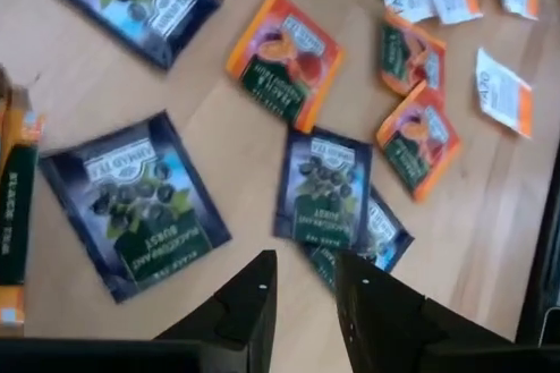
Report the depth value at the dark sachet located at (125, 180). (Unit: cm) The dark sachet located at (125, 180) appears at a camera distance of 17.5 centimeters.
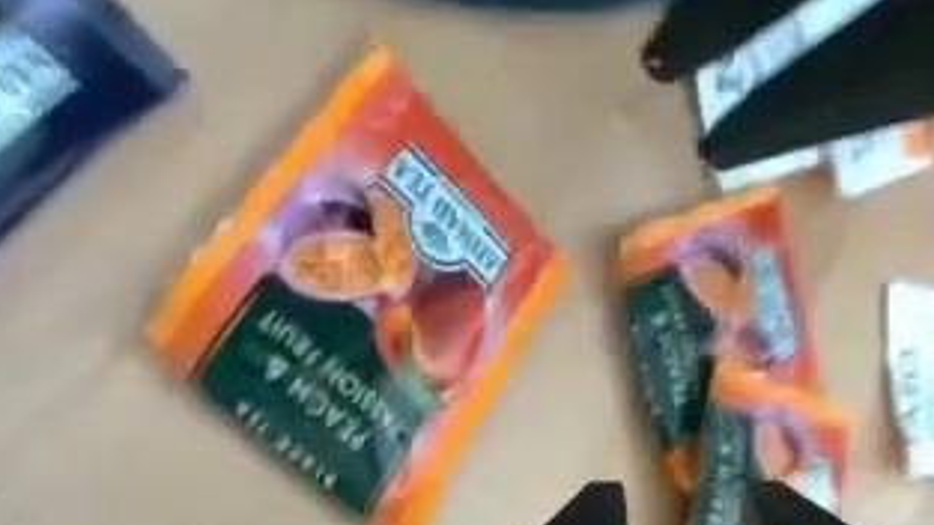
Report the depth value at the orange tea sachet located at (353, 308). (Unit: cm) The orange tea sachet located at (353, 308) appears at a camera distance of 18.1 centimeters.
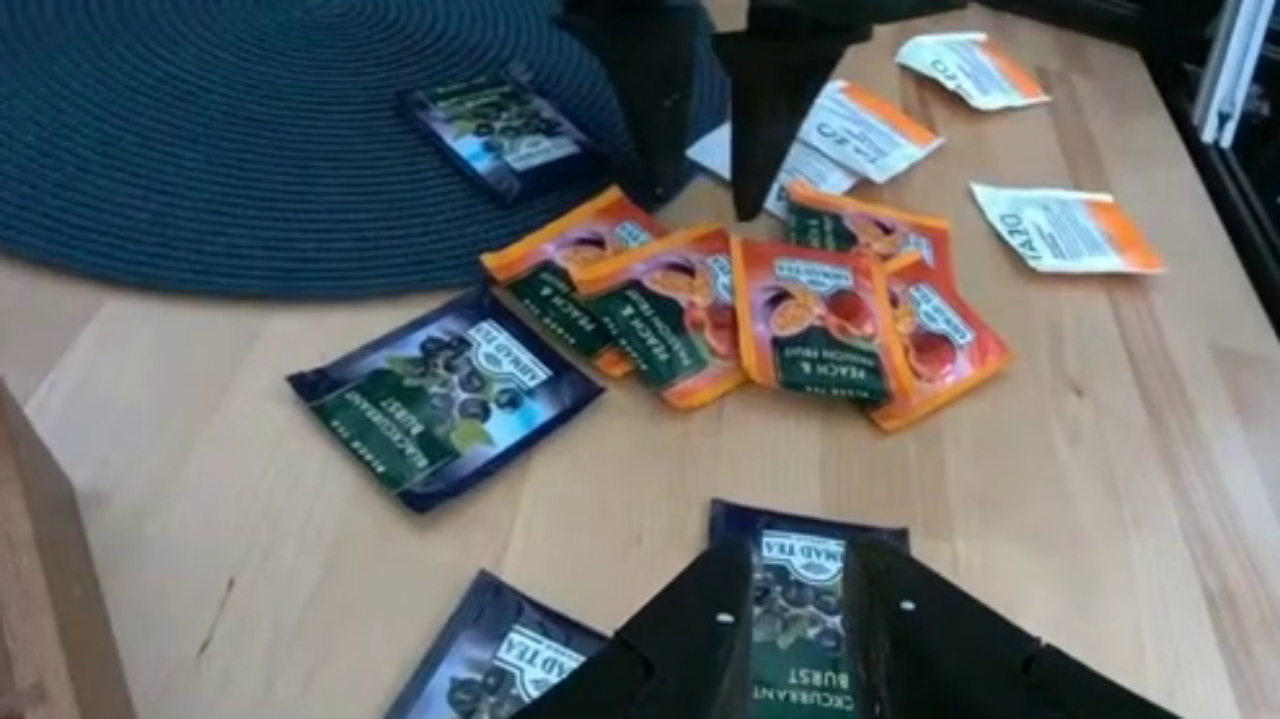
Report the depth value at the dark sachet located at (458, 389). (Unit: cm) The dark sachet located at (458, 389) appears at a camera distance of 26.5 centimeters.
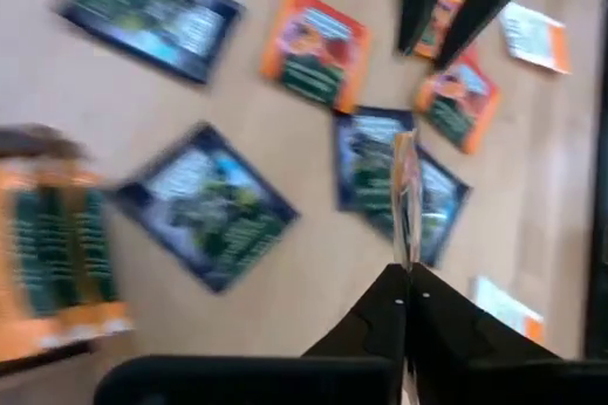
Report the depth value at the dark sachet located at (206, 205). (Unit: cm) The dark sachet located at (206, 205) appears at a camera distance of 20.5 centimeters.
